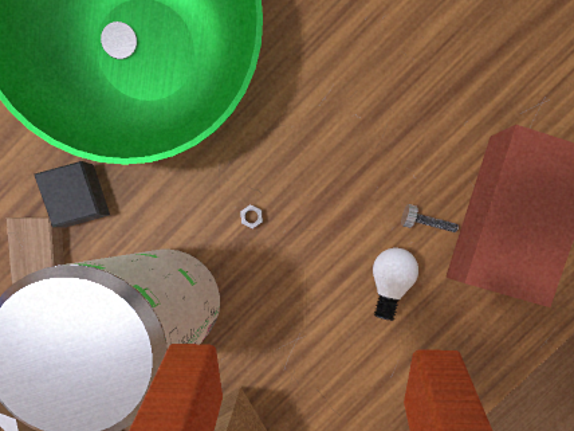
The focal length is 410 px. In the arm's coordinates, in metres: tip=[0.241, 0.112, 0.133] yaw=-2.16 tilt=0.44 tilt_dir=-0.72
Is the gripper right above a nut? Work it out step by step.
Nut: pixel (259, 216)
Where the gripper would land: (300, 282)
Gap right in the image ~ -0.026 m
Gap up in the image ~ 0.042 m
Image right, in the arm's axes = (cos(yaw), sin(yaw)) = (cos(-2.16), sin(-2.16)) = (-0.556, -0.831)
Image up, in the arm's axes = (-sin(yaw), cos(yaw)) = (0.831, -0.556)
Move = gap right * image right + gap up * image up = -0.026 * (-0.556, -0.831) + 0.042 * (0.831, -0.556) = (0.049, -0.002) m
Target = tip + move = (0.241, 0.112) + (0.049, -0.002) = (0.290, 0.110) m
Length of the move = sqrt(0.049**2 + (-0.002)**2) = 0.049 m
Lined up (within 0.02 m)? 0.049 >= 0.02, so no
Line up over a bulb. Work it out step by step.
Bulb: pixel (393, 279)
Where the gripper would land: (300, 282)
Gap right in the image ~ 0.055 m
Gap up in the image ~ 0.006 m
Image right, in the arm's axes = (cos(yaw), sin(yaw)) = (cos(-2.16), sin(-2.16)) = (-0.556, -0.831)
Image up, in the arm's axes = (-sin(yaw), cos(yaw)) = (0.831, -0.556)
Move = gap right * image right + gap up * image up = 0.055 * (-0.556, -0.831) + 0.006 * (0.831, -0.556) = (-0.026, -0.049) m
Target = tip + move = (0.241, 0.112) + (-0.026, -0.049) = (0.215, 0.063) m
Length of the move = sqrt((-0.026)**2 + (-0.049)**2) = 0.055 m
Lined up already (within 0.02 m)? 0.055 >= 0.02, so no
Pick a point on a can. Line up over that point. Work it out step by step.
Can: pixel (93, 339)
Where the gripper would land: (300, 282)
Gap right in the image ~ -0.076 m
Gap up in the image ~ -0.005 m
Image right, in the arm's axes = (cos(yaw), sin(yaw)) = (cos(-2.16), sin(-2.16)) = (-0.556, -0.831)
Image up, in the arm's axes = (-sin(yaw), cos(yaw)) = (0.831, -0.556)
Move = gap right * image right + gap up * image up = -0.076 * (-0.556, -0.831) + (-0.005) * (0.831, -0.556) = (0.038, 0.066) m
Target = tip + move = (0.241, 0.112) + (0.038, 0.066) = (0.279, 0.178) m
Length of the move = sqrt(0.038**2 + 0.066**2) = 0.076 m
Lined up already (within 0.02 m)? 0.076 >= 0.02, so no
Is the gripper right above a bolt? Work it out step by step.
Bolt: pixel (424, 219)
Where the gripper would land: (300, 282)
Gap right in the image ~ 0.078 m
Gap up in the image ~ 0.042 m
Image right, in the arm's axes = (cos(yaw), sin(yaw)) = (cos(-2.16), sin(-2.16)) = (-0.556, -0.831)
Image up, in the arm's axes = (-sin(yaw), cos(yaw)) = (0.831, -0.556)
Move = gap right * image right + gap up * image up = 0.078 * (-0.556, -0.831) + 0.042 * (0.831, -0.556) = (-0.008, -0.088) m
Target = tip + move = (0.241, 0.112) + (-0.008, -0.088) = (0.233, 0.024) m
Length of the move = sqrt((-0.008)**2 + (-0.088)**2) = 0.088 m
Lined up (within 0.02 m)? 0.088 >= 0.02, so no
